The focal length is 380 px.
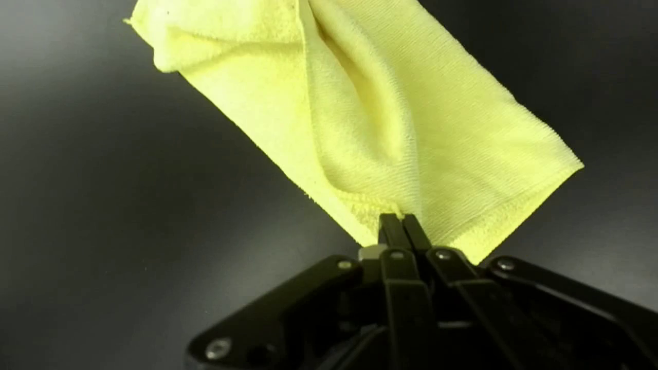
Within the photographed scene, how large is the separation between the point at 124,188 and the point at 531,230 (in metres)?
0.389

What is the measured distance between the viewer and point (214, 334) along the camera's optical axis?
0.090 meters

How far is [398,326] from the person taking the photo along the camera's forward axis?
0.086 meters

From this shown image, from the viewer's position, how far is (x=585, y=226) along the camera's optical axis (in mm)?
249

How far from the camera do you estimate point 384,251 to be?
0.130 meters

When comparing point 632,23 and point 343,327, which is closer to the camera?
point 343,327

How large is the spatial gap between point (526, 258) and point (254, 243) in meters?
0.229

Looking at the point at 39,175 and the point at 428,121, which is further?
the point at 39,175

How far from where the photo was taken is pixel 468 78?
23.8 cm

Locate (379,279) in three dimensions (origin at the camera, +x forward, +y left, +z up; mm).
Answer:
(119, -16, -29)

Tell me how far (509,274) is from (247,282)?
11.73 inches

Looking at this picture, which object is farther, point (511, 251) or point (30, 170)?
point (30, 170)

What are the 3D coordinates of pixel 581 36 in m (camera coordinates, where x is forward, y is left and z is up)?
(0.228, -0.152, 0.091)

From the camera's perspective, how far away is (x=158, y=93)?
1.175 feet

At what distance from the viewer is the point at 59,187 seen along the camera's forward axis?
1.451 feet

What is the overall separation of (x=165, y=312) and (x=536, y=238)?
0.379 m

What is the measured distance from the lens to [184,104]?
1.151 feet

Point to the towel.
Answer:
[477,139]
